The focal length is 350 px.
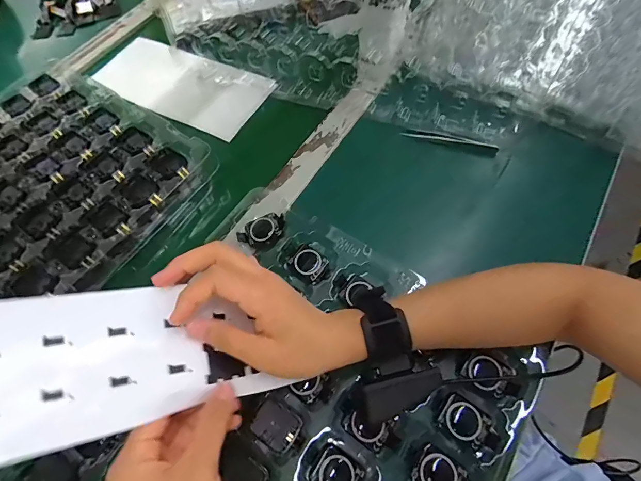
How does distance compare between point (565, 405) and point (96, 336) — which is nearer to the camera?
point (96, 336)

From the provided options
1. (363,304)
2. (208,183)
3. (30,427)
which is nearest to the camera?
(30,427)

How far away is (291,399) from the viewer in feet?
1.02

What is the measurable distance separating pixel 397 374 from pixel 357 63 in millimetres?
403

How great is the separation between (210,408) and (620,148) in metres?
0.51

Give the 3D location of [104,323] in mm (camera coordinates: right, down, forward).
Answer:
(-139, 54, 227)

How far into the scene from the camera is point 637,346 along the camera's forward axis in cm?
24.9

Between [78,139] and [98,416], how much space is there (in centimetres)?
38.1

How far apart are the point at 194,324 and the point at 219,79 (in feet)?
1.35

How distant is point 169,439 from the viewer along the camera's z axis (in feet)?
0.79

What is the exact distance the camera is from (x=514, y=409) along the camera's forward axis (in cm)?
28.4

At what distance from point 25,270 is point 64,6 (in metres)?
0.55

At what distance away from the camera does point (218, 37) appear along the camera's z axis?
0.47m

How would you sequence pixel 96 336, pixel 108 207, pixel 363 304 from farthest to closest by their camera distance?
1. pixel 108 207
2. pixel 363 304
3. pixel 96 336

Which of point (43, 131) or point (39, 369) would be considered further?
point (43, 131)

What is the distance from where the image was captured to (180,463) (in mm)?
207

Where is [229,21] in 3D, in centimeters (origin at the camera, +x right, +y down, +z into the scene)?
(-11.7, -28.1, 45.3)

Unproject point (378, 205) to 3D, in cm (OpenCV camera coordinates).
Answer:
(8.0, -4.9, 48.5)

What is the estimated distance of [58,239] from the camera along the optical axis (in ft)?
1.24

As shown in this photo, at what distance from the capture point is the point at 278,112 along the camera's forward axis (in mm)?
484

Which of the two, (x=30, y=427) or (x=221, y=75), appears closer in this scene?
(x=30, y=427)

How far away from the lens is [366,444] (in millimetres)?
292

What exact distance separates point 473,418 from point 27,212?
1.664ft
